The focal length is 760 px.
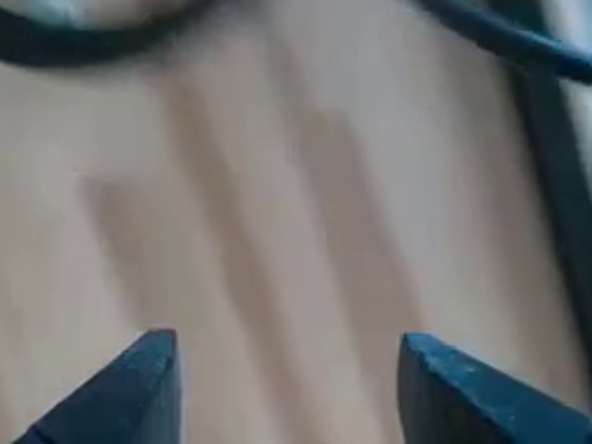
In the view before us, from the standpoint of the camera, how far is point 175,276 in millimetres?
311

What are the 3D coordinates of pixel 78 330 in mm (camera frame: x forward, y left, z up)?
(304, 89, -44)

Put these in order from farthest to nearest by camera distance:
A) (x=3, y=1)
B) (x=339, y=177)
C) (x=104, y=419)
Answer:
(x=339, y=177), (x=3, y=1), (x=104, y=419)

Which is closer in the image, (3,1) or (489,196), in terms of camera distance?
(3,1)

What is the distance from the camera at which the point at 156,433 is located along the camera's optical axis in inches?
3.28

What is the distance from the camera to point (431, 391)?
0.093 metres

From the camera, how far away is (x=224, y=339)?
319 millimetres

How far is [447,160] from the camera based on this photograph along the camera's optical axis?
33.3cm

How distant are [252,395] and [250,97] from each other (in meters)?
0.126

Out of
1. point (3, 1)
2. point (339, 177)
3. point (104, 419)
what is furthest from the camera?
point (339, 177)

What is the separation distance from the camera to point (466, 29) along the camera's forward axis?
1.079 feet

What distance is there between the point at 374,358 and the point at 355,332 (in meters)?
0.015

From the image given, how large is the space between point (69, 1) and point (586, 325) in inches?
10.38

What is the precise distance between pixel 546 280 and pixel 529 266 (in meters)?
0.010

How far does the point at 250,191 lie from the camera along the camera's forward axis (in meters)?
0.315

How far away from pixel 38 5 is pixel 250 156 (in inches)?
4.02

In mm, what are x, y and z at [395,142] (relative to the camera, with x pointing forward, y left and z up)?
(327, -41, 34)

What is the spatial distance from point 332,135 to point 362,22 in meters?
0.048

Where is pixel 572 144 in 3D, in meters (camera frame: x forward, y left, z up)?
(0.334, -0.116, 0.033)

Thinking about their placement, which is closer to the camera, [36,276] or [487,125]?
[36,276]

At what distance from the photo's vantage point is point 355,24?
12.50 inches

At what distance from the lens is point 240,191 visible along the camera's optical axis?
31.4 centimetres

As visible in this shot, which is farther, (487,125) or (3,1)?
(487,125)
